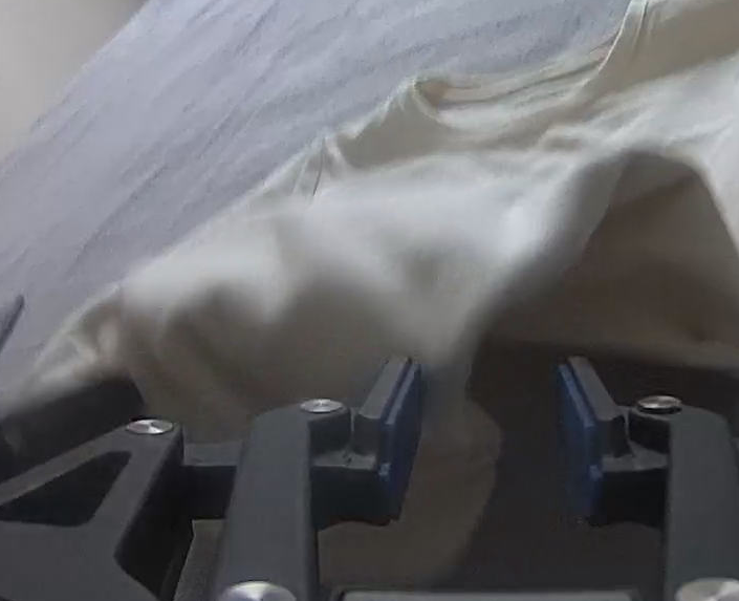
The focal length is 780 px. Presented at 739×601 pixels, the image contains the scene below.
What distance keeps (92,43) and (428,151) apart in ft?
6.901

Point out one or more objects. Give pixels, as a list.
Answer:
- shirt (604,189)

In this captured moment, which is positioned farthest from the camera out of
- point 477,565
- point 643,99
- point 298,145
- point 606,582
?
point 298,145

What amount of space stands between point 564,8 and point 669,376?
336 mm

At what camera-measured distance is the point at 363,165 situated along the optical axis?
475mm

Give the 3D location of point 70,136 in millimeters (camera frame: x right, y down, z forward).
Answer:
(-464, -234, 1120)

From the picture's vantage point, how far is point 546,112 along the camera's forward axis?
15.17 inches

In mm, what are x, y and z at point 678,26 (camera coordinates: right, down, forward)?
(148, -131, 340)

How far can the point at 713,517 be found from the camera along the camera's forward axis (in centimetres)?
7.2

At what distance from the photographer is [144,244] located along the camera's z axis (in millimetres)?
609

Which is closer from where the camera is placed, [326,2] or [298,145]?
[298,145]

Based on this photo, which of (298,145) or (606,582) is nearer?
(606,582)

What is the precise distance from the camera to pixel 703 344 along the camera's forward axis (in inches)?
8.77

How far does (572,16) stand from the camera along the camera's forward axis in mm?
468

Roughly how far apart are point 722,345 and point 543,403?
0.058 m

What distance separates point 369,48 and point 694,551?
611 mm

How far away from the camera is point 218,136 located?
691 millimetres

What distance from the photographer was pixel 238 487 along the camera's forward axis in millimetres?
86
